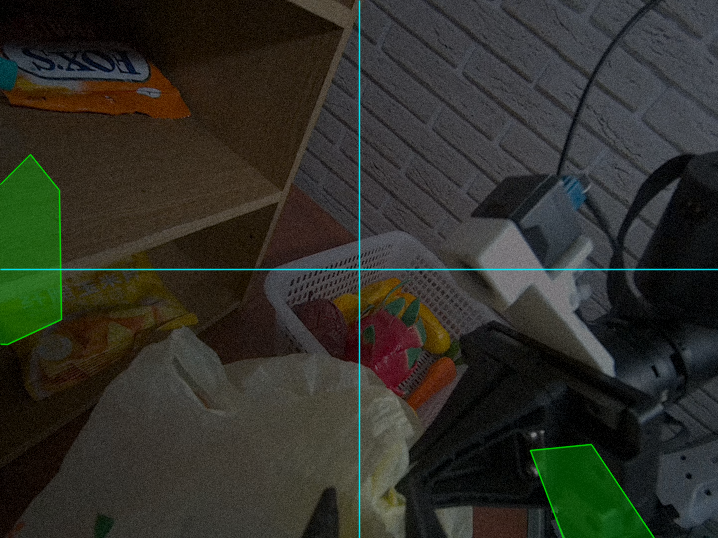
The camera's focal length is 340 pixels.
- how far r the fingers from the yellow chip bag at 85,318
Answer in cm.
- 31.5 centimetres
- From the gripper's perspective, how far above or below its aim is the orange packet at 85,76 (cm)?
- up: 12.3 centimetres
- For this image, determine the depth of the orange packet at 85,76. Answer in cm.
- 26.0 centimetres
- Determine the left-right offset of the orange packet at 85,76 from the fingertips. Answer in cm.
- left: 21.9 centimetres
